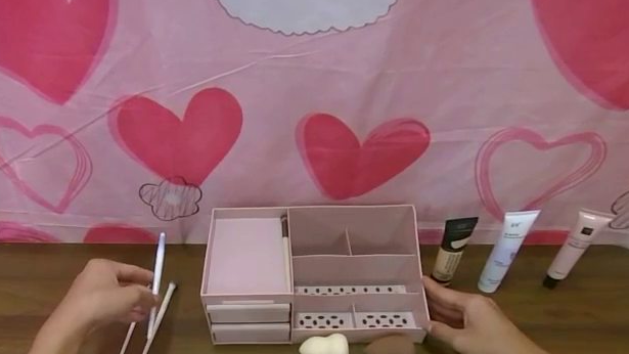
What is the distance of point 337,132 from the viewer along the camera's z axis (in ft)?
1.867

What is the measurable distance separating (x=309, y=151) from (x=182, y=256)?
0.256 m

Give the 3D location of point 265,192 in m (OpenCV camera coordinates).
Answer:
(-0.066, 0.023, 0.635)

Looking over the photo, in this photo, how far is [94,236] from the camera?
680 millimetres

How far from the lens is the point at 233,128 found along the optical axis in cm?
57.2

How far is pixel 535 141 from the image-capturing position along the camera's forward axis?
59.7cm

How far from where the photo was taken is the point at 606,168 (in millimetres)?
635

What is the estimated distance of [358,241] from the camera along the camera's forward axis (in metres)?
0.635

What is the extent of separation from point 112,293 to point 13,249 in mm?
379

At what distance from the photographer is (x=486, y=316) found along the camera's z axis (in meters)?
0.486

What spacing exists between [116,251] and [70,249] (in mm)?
70

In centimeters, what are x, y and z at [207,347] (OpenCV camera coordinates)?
(-12.9, 22.8, 53.8)

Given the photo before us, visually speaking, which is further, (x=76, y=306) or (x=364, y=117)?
(x=364, y=117)

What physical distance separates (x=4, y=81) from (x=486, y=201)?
0.609 metres

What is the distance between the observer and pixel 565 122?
581 mm

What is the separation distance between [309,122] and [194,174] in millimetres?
171

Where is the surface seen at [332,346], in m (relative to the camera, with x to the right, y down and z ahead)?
(0.022, 0.210, 0.513)

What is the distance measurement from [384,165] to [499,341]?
0.839 feet

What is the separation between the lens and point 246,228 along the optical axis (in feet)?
1.944
